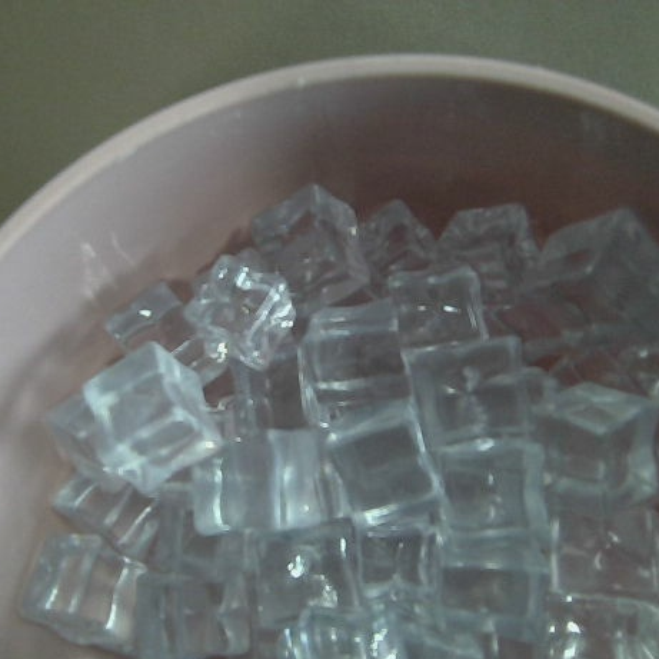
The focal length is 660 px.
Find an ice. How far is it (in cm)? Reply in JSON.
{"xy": [82, 589], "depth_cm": 17.3}
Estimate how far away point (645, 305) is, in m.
0.144
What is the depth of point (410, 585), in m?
0.157
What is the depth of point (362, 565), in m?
0.158
